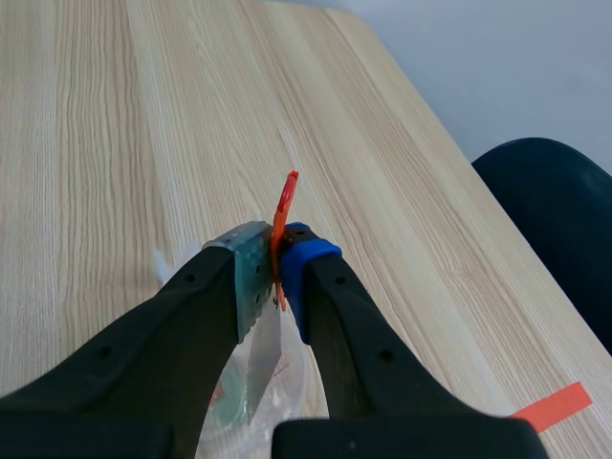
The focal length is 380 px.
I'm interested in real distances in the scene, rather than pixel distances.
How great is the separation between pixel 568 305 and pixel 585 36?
18.40 inches

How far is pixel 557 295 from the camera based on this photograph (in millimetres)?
403

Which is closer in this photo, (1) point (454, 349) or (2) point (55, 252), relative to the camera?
(2) point (55, 252)

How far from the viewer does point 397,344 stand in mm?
69

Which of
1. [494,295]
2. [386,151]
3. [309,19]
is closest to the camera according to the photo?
[494,295]

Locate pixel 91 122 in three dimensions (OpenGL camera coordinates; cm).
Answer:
(-21.3, 10.1, -35.7)

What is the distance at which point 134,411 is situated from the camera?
0.204 feet

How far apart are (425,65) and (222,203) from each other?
530 mm

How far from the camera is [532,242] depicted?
456 mm

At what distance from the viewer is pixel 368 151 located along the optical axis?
45.2 cm

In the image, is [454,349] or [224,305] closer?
[224,305]

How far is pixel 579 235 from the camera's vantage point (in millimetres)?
430

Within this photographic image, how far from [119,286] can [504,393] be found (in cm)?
32.6

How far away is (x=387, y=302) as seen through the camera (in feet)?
1.102

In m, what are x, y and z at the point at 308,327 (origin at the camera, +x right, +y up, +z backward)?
(-0.001, -0.029, -0.107)

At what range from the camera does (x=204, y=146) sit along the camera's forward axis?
1.248 feet

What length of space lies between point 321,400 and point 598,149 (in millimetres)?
762

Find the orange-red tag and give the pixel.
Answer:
[284, 205]
